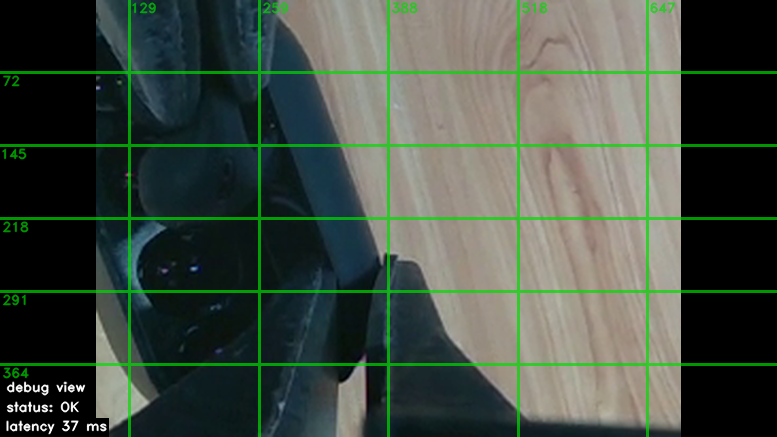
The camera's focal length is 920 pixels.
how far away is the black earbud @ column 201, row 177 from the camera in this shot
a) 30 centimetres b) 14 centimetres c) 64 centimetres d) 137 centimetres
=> b
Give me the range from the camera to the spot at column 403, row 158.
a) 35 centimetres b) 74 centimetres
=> a
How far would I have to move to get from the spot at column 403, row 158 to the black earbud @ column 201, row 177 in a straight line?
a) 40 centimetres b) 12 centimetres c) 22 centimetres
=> c
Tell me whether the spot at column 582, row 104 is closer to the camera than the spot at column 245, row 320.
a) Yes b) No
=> b
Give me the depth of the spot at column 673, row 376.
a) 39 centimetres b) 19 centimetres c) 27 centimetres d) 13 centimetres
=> a
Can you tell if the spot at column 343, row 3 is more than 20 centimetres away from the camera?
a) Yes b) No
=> a
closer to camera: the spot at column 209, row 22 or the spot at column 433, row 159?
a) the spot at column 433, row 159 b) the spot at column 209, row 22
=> b
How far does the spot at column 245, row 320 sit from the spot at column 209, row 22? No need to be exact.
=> 6 centimetres.
